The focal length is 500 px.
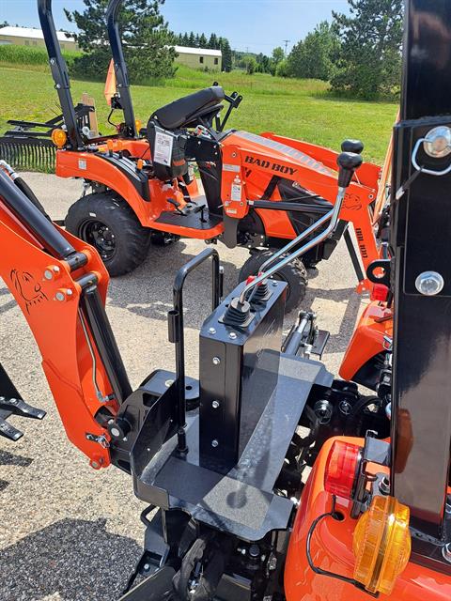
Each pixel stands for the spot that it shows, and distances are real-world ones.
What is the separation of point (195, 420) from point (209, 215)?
3.51 m

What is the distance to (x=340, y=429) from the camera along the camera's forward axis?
7.38 ft

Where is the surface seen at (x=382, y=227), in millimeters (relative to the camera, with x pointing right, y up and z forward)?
(1483, 686, 4668)

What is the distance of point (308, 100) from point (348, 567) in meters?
34.0

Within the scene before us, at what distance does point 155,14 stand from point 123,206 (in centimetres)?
3698

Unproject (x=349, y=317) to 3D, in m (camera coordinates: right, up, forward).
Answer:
(1.22, -0.17, 4.89)

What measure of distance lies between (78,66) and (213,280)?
139 feet

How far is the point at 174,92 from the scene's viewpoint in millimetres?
30484

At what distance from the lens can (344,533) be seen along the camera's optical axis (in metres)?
1.36

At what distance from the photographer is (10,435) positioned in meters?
2.72

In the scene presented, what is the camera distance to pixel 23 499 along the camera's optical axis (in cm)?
270

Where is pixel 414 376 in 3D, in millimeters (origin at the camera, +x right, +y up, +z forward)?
(431, -172, 1127)

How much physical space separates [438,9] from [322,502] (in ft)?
4.16

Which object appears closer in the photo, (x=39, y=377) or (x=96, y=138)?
(x=39, y=377)

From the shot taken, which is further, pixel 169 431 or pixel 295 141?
pixel 295 141

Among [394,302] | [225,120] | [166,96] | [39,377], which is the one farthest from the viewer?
[166,96]

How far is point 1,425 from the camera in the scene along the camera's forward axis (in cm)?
278

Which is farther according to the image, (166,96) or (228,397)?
(166,96)

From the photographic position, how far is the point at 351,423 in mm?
2229

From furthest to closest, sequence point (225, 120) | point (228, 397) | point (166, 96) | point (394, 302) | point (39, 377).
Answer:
1. point (166, 96)
2. point (225, 120)
3. point (39, 377)
4. point (228, 397)
5. point (394, 302)

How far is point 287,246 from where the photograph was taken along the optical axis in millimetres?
1608

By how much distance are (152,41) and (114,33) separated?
112 ft

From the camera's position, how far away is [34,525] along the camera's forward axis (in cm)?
255
